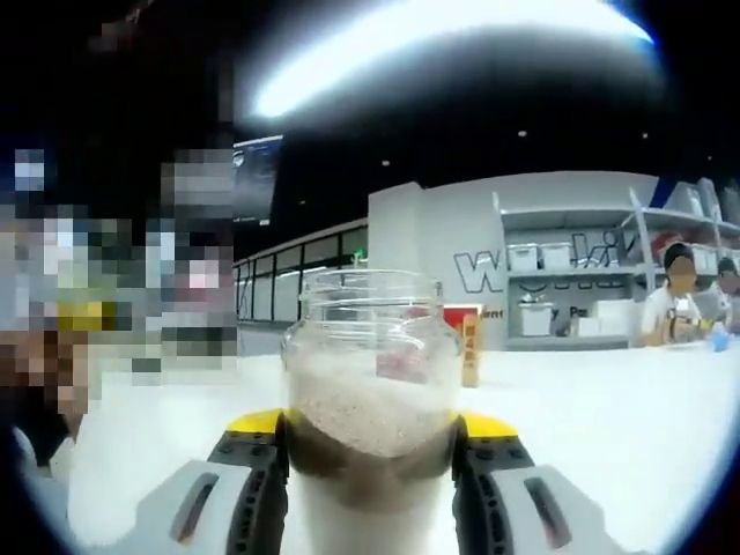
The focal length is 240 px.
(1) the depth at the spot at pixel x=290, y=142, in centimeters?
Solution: 204
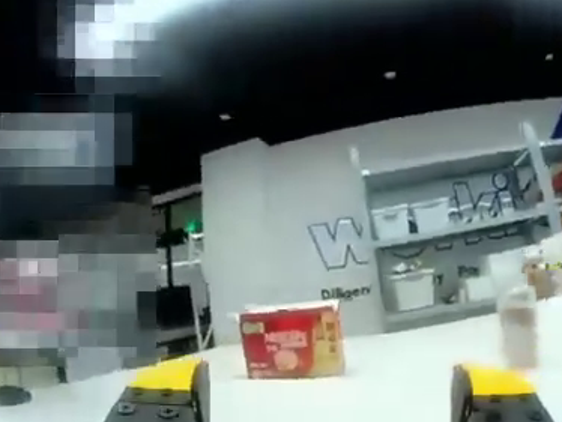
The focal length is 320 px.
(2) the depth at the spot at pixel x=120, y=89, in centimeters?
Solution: 230
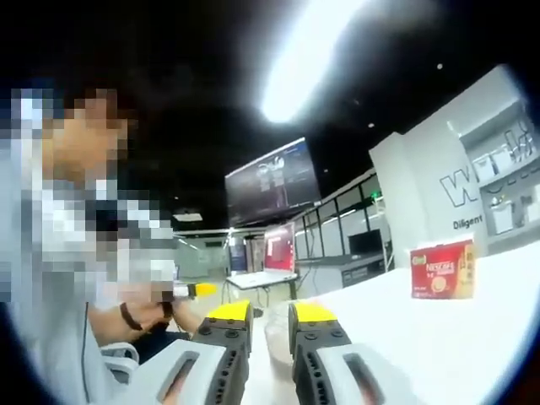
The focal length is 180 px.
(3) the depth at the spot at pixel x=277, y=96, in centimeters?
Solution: 161
